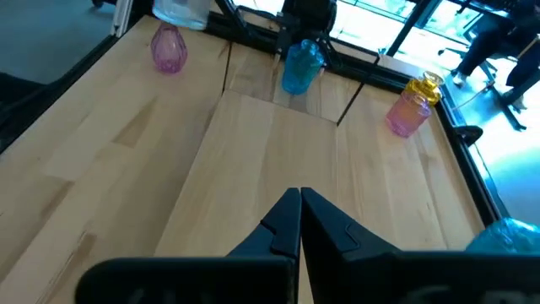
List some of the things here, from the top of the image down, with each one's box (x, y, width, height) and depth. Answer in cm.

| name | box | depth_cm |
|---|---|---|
| pink glass vase | [151, 22, 36, 51] | 46.0 |
| yellow glass vase | [404, 71, 40, 35] | 56.9 |
| pink glass vase | [386, 91, 45, 47] | 55.1 |
| blue glass object | [466, 218, 74, 36] | 36.1 |

